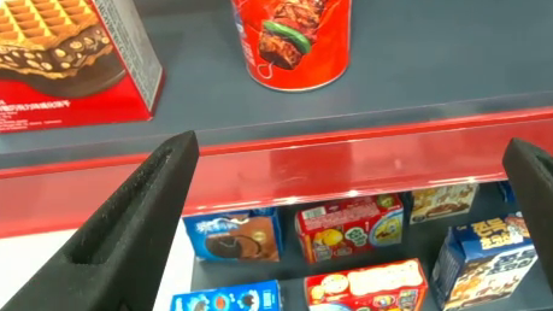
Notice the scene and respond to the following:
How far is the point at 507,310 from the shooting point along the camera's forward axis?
469mm

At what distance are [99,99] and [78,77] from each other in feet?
0.05

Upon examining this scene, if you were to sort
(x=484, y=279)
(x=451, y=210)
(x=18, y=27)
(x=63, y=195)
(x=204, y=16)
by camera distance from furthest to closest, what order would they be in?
(x=451, y=210)
(x=484, y=279)
(x=204, y=16)
(x=63, y=195)
(x=18, y=27)

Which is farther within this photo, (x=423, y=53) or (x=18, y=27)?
(x=423, y=53)

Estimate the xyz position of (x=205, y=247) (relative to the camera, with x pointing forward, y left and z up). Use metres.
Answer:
(0.575, 0.101, -0.133)

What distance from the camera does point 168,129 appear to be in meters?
0.22

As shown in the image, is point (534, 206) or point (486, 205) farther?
point (486, 205)

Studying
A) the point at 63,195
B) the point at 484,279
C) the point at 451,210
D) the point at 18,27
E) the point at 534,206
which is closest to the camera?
the point at 534,206

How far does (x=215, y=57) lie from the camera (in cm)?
26.5

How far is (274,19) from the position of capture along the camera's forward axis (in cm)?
20.0

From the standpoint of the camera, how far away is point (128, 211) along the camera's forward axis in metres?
0.10

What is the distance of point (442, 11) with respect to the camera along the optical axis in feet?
0.89

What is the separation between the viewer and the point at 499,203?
557 mm

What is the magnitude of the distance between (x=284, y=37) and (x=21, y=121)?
0.15 metres

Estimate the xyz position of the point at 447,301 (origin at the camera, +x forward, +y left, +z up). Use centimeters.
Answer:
(46.4, -21.4, -18.3)

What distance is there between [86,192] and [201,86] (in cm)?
8.8

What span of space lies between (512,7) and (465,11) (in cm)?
3.4

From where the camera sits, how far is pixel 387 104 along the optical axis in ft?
0.70

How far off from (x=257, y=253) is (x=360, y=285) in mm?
175

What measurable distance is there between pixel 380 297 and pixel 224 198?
1.021 ft

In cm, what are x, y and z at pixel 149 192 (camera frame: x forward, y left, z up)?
(10.1, 3.1, -0.9)

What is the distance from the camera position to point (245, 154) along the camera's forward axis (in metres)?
0.21
